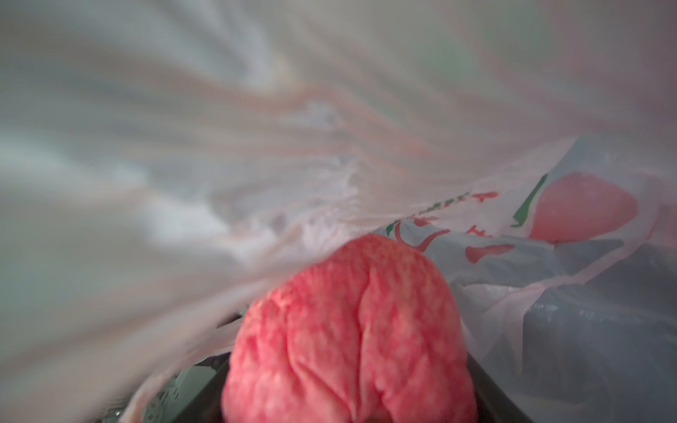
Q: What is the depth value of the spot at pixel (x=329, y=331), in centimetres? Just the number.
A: 5.8
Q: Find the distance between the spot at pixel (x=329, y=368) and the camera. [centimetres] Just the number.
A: 5.6
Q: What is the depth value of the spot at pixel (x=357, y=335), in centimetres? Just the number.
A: 5.8
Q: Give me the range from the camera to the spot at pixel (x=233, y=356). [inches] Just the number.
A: 2.4
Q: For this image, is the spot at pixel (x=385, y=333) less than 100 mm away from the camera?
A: yep
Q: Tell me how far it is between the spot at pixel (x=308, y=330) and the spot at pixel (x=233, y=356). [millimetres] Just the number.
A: 22
